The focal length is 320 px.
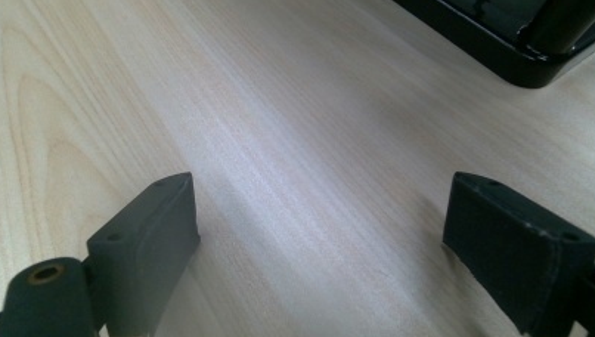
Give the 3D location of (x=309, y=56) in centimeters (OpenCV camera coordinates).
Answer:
(0.5, -4.9, 14.2)

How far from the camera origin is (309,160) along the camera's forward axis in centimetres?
11.6

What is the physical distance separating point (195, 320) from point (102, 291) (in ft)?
0.127

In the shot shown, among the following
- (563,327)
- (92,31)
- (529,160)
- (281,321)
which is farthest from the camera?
(92,31)

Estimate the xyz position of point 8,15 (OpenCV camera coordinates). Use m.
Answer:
(-0.144, -0.076, 0.157)

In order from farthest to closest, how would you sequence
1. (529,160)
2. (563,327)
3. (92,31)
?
(92,31) → (529,160) → (563,327)

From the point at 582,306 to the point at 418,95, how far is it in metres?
0.091

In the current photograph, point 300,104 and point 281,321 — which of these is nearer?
point 281,321

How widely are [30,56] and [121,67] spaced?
0.045m

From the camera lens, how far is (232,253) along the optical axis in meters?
0.100

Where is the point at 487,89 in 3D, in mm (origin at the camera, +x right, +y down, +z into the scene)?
(78, -33, 133)

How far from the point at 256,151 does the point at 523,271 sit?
85 mm

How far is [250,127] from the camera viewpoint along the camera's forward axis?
0.124m

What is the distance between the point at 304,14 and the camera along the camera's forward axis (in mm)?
157

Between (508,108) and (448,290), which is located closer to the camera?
(448,290)

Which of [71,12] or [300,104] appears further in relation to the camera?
[71,12]

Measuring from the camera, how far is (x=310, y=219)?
0.105 meters

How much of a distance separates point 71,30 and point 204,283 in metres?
0.142

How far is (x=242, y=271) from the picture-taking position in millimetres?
97

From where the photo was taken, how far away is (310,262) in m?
0.099

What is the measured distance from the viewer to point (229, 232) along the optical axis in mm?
103

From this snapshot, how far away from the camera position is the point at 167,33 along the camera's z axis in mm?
151

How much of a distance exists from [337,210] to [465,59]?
93mm
